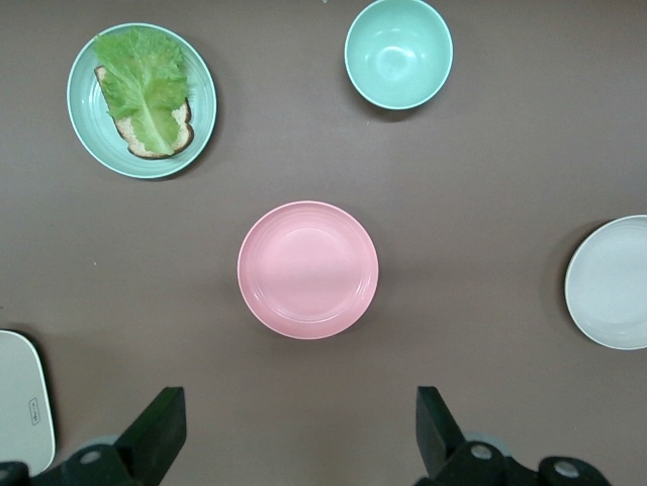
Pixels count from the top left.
Along the viewing direction, how far away is point (202, 77)? [inches] A rough figure will do.
approximately 21 in
What's the camera depth reading for point (142, 128)? [inches] A rough figure will do.
approximately 20 in
Estimate the camera's range to point (536, 98). [inches] A rough figure will do.
approximately 21 in
Could you estimate how far point (401, 222) is from the camera? [inches] A rough figure will do.
approximately 22 in
What is the distance between the camera and point (454, 22)? [inches] A rough figure will do.
approximately 21 in
Can you measure point (454, 22) to point (182, 286)? [inches] A rough figure will do.
approximately 21 in
depth from camera for point (182, 286)
[inches] A rough figure will do.
approximately 23 in
How far from point (401, 222) is point (202, 77)? [inches] A rough figure will do.
approximately 13 in
